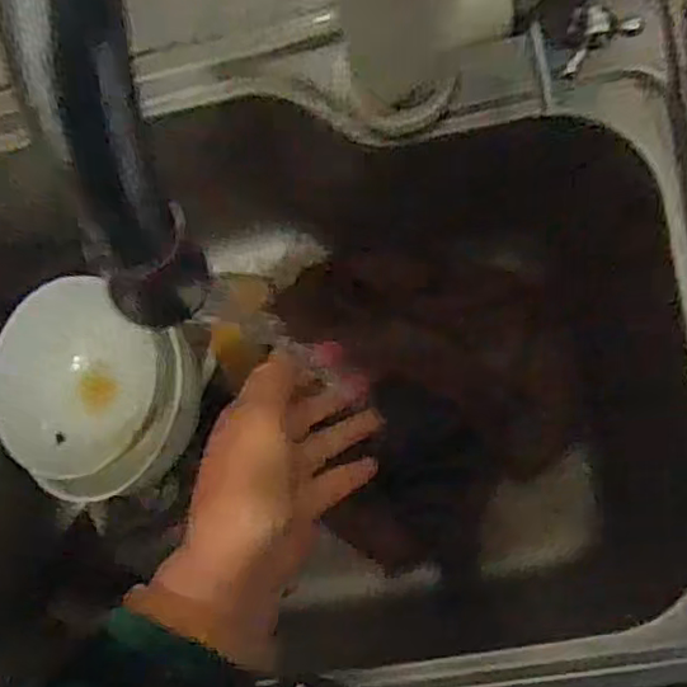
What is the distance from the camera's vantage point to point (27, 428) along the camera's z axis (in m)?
0.64

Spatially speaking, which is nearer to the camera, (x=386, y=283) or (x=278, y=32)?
(x=278, y=32)

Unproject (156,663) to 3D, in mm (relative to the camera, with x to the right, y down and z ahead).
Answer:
(-83, 141, 299)

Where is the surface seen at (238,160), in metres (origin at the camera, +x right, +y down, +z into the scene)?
(-0.084, -0.140, 0.617)

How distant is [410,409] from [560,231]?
18.5 cm

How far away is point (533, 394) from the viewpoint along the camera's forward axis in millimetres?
618

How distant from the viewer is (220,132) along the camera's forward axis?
604 millimetres

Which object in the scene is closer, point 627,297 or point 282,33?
point 282,33

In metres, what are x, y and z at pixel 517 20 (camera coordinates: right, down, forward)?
(0.089, -0.160, 0.416)

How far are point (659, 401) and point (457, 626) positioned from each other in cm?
24.2

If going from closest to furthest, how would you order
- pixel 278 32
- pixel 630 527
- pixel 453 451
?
pixel 278 32
pixel 630 527
pixel 453 451

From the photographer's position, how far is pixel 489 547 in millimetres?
603

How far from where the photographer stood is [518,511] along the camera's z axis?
60.5 cm

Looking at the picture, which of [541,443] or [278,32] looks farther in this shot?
[541,443]

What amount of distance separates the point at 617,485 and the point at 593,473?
2.1 cm

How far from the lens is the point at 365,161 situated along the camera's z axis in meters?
0.63

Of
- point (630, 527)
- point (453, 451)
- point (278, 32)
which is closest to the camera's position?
point (278, 32)

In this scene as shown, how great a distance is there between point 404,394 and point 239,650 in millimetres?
371

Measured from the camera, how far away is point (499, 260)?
2.047 ft

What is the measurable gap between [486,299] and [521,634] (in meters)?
0.28

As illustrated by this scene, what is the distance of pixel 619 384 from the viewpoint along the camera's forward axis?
1.943 ft

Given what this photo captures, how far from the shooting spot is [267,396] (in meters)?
0.35

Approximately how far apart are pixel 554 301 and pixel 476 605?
25.8cm
